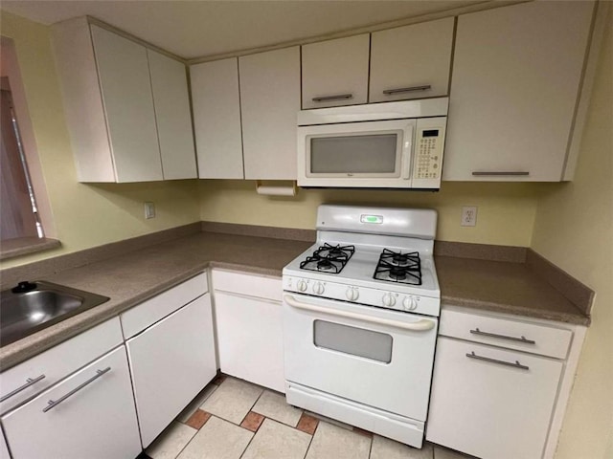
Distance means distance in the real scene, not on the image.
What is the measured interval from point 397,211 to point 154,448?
1.85m

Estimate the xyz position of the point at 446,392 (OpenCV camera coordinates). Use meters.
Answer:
(0.66, 0.76, 1.28)

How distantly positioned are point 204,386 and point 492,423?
1564mm

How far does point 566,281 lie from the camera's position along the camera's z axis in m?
1.17

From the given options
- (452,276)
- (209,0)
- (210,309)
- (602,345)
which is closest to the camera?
(602,345)

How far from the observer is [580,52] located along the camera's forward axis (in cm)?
107

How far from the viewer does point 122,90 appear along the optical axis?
1.39m

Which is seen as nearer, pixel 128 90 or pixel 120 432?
pixel 120 432

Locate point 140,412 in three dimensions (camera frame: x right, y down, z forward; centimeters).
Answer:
(-78, 86, 129)

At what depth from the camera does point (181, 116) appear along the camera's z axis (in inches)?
68.7

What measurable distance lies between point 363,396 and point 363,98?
1.53 metres

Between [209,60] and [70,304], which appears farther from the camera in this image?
[209,60]

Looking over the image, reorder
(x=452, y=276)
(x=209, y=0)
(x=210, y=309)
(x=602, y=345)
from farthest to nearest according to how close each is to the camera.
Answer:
1. (x=210, y=309)
2. (x=452, y=276)
3. (x=209, y=0)
4. (x=602, y=345)

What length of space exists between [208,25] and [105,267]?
4.51 ft

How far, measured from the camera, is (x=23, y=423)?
877mm

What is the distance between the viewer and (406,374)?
129cm

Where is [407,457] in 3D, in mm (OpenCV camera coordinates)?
(516, 1167, 1398)

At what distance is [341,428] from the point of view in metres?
1.56

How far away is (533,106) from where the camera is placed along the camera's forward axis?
46.1 inches

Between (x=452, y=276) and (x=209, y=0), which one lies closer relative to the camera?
(x=209, y=0)

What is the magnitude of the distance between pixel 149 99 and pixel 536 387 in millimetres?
2336

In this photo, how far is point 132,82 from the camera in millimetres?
1439

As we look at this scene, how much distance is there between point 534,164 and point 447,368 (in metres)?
0.99
